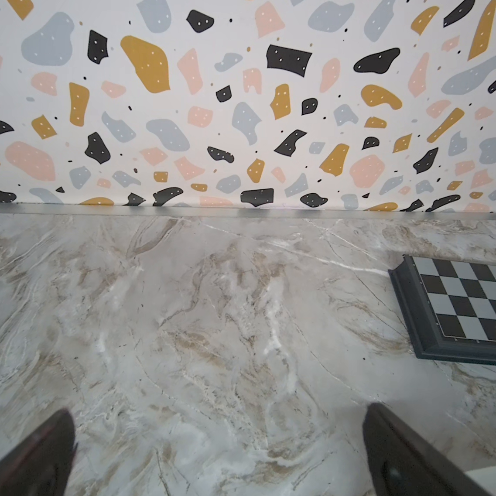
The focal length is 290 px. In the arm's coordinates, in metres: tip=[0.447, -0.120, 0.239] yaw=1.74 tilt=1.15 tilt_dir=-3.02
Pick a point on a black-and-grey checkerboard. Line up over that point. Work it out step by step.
Black-and-grey checkerboard: at (483, 313)
Where the gripper would land: (191, 475)
Error right in the image ≈ 0.350 m
Error up in the image ≈ 0.151 m
Image right, in the arm's axes = (cos(yaw), sin(yaw)) = (cos(1.74), sin(1.74)) = (-0.168, 0.986)
Image up, in the arm's axes = (-sin(yaw), cos(yaw)) = (-0.986, -0.168)
Move = error right × image right + error up × image up = 0.350 × (-0.168, 0.986) + 0.151 × (-0.986, -0.168) = (-0.208, 0.320) m
Target = tip + move = (0.447, -0.120) + (-0.208, 0.320) = (0.239, 0.200) m
Distance to move = √((-0.208)² + 0.320²) = 0.382 m
Lined up before moving (within 0.02 m)? 0.382 ≥ 0.02, so no
